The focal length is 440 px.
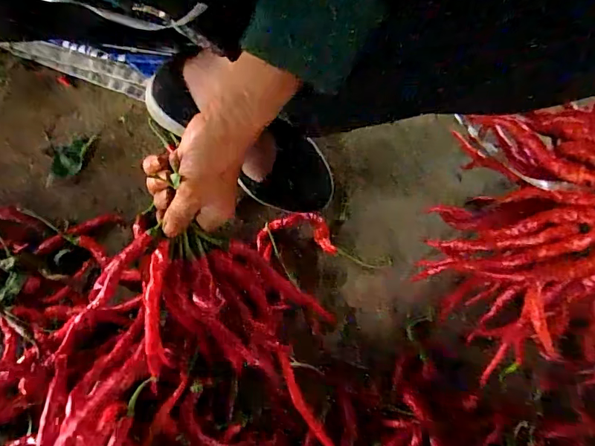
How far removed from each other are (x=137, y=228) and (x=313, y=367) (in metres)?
0.231

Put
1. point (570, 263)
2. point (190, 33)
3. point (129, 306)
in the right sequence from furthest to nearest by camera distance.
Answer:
point (129, 306) → point (570, 263) → point (190, 33)

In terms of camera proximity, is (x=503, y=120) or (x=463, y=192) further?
(x=463, y=192)

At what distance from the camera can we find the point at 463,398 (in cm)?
43.3

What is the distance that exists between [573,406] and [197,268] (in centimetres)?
38.5

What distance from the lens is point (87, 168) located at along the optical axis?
0.478 meters

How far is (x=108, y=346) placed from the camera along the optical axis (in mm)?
418

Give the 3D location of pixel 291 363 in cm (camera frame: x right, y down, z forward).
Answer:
(-0.7, 14.1, 44.0)

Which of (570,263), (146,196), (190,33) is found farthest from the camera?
(146,196)

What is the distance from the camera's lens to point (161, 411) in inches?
15.24

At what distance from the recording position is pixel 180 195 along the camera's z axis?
1.118ft

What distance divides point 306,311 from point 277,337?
0.143 feet

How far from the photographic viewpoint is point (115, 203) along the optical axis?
47.4 centimetres

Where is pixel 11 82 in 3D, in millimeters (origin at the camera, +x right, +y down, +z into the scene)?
(-338, -166, 486)

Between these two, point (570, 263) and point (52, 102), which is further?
point (52, 102)

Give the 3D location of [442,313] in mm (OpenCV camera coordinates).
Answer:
(147, 93, 473)

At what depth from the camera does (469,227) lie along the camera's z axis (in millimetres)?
437

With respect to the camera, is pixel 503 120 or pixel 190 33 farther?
pixel 503 120

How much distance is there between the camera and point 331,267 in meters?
0.486

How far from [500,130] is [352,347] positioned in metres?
0.252

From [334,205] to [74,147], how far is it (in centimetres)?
30.4

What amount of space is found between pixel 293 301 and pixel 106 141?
27.7 cm

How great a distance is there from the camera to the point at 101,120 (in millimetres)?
490
